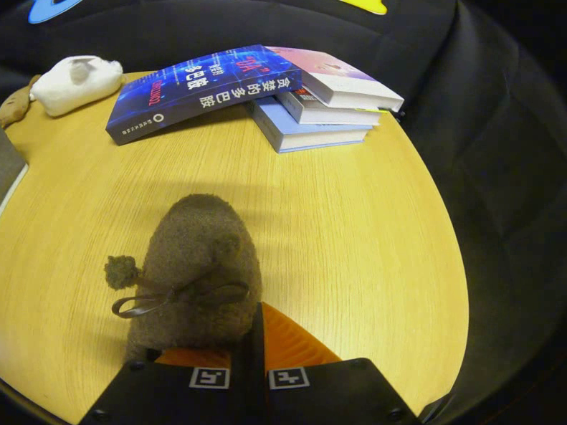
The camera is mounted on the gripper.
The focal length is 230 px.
- direct distance the spot at pixel (216, 350)–the light wooden table seen at (360, 232) (inches): 8.0
- the spot at pixel (358, 98) observed depth (inches): 11.1
- camera-to-light wooden table seen at (360, 232) distance (inches): 9.9
- depth of the spot at pixel (131, 211) (inches): 8.2
- the spot at pixel (317, 264)–the spot at pixel (358, 98) distance (inches): 10.1
- Euclidean distance the spot at pixel (333, 128) to the spot at pixel (271, 214) (inches): 6.7
- distance the spot at pixel (131, 211) to the spot at pixel (235, 332) (inches): 7.2
- the spot at pixel (235, 332) camera distance (inches): 4.2
